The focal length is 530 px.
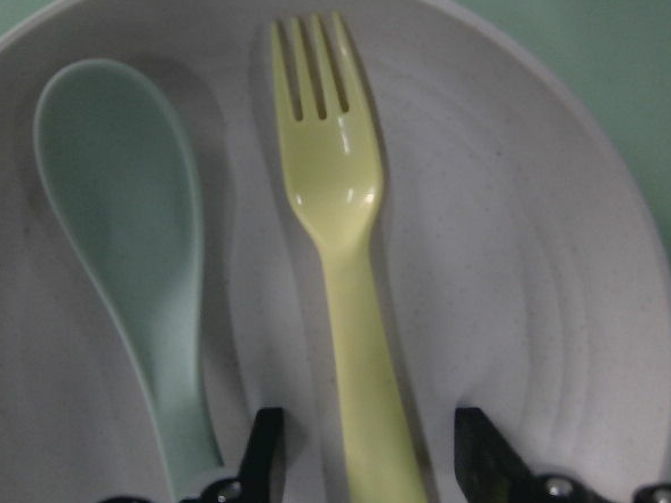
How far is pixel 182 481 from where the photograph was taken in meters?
0.15

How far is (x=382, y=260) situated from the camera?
14.5cm

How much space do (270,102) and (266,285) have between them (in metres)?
0.05

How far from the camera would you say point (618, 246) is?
0.12m

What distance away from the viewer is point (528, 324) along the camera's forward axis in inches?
5.66

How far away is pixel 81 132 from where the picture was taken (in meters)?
0.13

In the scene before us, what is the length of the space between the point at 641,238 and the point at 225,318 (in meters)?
0.11

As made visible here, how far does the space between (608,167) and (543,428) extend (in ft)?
0.24

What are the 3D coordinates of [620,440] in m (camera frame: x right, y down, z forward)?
(0.072, 0.048, 0.135)

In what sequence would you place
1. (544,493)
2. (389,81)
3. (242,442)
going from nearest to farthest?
(544,493) → (389,81) → (242,442)

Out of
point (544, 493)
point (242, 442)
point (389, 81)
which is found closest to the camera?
point (544, 493)

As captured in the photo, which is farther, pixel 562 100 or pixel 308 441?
pixel 308 441

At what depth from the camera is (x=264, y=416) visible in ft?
0.48

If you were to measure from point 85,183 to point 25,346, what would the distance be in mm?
51

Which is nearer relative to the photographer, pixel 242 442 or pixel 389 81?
pixel 389 81

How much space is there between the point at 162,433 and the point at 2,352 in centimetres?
5.0

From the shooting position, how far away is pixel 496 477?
0.12m

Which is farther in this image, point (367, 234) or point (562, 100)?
point (367, 234)

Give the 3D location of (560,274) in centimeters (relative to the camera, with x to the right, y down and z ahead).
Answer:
(5.8, 0.6, 13.8)

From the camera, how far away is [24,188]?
14.0 centimetres

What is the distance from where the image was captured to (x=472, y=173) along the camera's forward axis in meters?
0.14

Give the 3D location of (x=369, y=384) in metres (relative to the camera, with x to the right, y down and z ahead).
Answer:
(0.009, 0.036, 0.142)

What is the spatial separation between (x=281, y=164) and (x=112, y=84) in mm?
47
